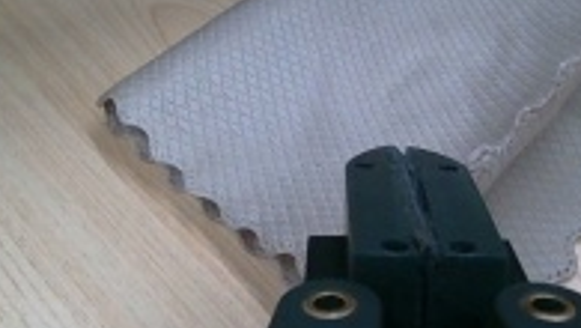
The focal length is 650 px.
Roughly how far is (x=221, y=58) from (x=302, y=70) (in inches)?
0.90

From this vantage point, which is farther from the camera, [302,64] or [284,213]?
[302,64]

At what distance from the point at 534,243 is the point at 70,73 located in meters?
0.138

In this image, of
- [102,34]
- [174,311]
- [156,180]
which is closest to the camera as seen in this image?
[174,311]

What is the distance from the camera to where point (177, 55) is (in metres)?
0.187

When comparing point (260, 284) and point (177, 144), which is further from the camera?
point (177, 144)

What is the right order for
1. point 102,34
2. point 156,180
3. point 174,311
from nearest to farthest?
point 174,311 → point 156,180 → point 102,34

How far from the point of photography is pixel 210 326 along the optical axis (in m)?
0.142

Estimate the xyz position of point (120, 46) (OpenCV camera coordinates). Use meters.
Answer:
(-0.051, -0.036, 0.202)

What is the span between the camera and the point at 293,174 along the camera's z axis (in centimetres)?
16.1

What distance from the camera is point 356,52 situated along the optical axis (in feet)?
0.601

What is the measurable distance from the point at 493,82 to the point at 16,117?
0.130 metres

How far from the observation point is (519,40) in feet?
0.576

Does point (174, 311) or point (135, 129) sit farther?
point (135, 129)

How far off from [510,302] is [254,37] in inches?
5.22

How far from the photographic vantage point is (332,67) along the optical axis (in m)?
0.181

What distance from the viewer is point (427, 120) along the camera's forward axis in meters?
0.161

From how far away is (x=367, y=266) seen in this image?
0.078 metres

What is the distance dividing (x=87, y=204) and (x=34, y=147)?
0.087 ft

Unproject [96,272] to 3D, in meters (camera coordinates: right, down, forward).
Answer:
(-0.044, 0.025, 0.153)

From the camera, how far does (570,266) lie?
14.1 centimetres

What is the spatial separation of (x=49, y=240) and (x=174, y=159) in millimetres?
35

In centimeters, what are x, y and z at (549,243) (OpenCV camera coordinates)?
(6.0, 1.8, 14.4)
